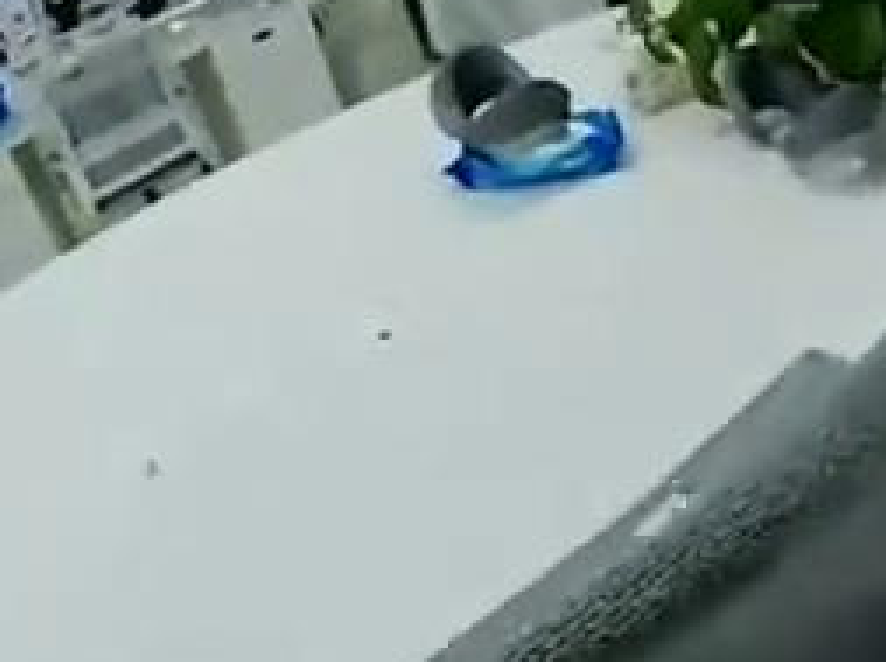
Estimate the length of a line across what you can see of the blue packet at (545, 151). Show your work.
Real size ≈ 17.7 cm
Edges: (446, 172), (624, 136)
Size in the image = √((624 - 446)² + (172 - 136)²) = 182 px
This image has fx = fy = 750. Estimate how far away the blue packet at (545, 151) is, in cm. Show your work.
Depth = focal length × real size / size in the image = 750 × 17.7 / 182 = 72.9 cm
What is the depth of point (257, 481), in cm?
45.7
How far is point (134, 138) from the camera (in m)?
2.308
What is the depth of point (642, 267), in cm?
54.4
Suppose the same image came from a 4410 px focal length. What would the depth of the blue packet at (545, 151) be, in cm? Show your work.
Depth = focal length × real size / size in the image = 4410 × 17.7 / 182 = 428.9 cm
